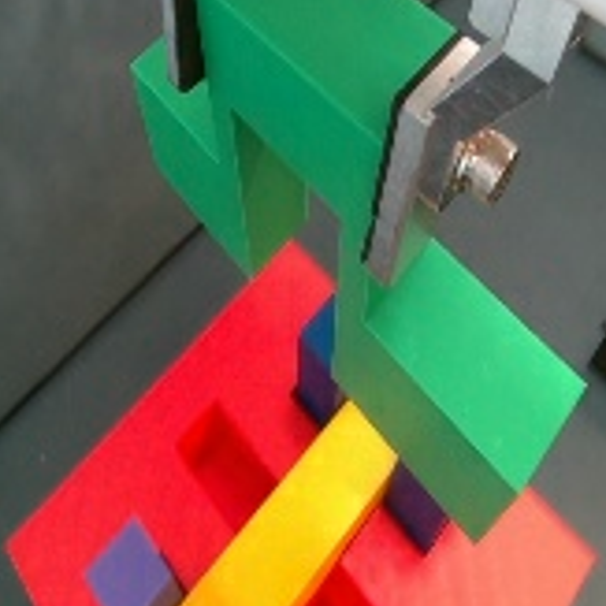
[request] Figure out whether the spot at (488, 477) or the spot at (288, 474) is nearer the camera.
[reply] The spot at (488, 477)
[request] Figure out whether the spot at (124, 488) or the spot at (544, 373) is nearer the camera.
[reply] The spot at (544, 373)
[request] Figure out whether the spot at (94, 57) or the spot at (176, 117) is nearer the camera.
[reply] The spot at (176, 117)
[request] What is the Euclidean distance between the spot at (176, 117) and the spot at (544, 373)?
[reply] About 14.0 cm
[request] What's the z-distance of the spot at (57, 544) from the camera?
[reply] About 32.1 cm
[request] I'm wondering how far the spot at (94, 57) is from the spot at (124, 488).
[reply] About 23.9 cm
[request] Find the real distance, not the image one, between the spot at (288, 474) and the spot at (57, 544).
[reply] About 13.4 cm
